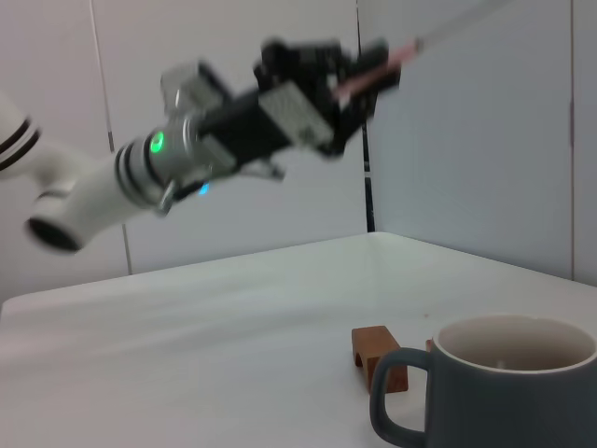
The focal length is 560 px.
The straight-line distance between the surface at [444, 316] and the surface at [426, 353] is 11.2 in.
The camera is separated from the surface at [426, 353] by 11.8 in.
Relative to the camera, the surface at [444, 316] sits at a depth of 22.6 in.
The surface at [215, 16] appears at a camera distance of 32.6 in.
Relative to the camera, the surface at [408, 412] sits at a depth of 15.7 in.
The depth of the surface at [316, 231] is 37.4 in.
The nearer to the camera, of the surface at [176, 422] and the surface at [514, 56], is the surface at [176, 422].
As the crow flies, the surface at [408, 412] to the surface at [215, 16] is 25.3 in.
